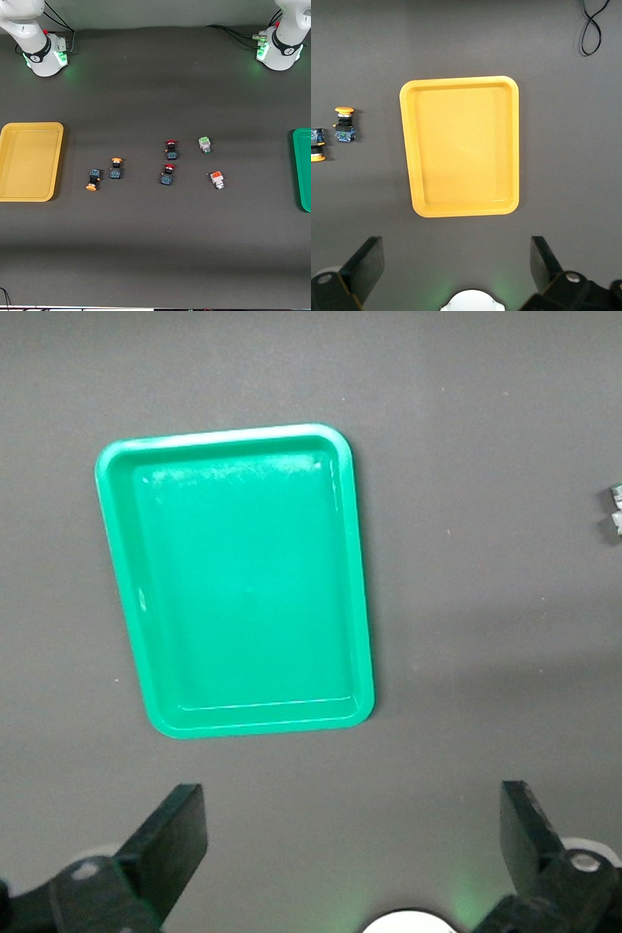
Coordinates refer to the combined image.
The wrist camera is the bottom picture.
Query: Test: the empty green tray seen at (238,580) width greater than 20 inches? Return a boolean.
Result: False
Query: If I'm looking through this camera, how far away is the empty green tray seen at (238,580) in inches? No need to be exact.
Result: Somewhere near 23 inches.
